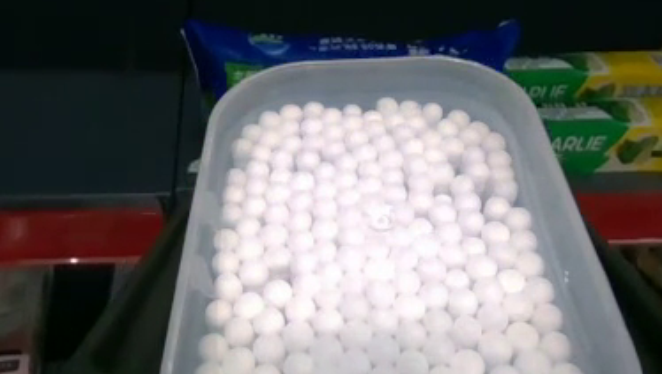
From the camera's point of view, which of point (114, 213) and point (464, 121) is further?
point (114, 213)

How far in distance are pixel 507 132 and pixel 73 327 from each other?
0.769m

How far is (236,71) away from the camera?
31.4 centimetres

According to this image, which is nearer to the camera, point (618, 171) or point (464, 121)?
point (464, 121)

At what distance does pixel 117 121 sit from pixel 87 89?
47mm

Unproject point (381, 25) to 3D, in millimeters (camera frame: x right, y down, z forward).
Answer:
(50, -162, 597)

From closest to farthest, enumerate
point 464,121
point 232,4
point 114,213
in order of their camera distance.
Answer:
point 464,121
point 114,213
point 232,4

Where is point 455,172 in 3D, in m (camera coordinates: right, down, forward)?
(0.024, -0.003, 0.114)

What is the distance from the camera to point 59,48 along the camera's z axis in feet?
1.577

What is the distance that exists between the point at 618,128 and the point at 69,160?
14.73 inches

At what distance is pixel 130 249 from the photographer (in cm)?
38.0

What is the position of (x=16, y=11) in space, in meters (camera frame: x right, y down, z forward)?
(-0.275, -0.152, 0.509)

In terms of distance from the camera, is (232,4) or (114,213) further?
(232,4)

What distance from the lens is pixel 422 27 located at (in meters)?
0.607

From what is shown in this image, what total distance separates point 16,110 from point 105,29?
11.7 cm

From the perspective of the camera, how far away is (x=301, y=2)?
1.886 ft

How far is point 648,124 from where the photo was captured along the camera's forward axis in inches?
15.73

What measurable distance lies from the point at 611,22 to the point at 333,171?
633 millimetres

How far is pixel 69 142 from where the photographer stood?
0.408m

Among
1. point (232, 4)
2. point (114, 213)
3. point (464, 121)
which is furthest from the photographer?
point (232, 4)

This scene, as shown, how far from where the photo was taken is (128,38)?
498mm

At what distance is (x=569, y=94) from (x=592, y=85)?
0.068ft

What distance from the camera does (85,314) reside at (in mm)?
770
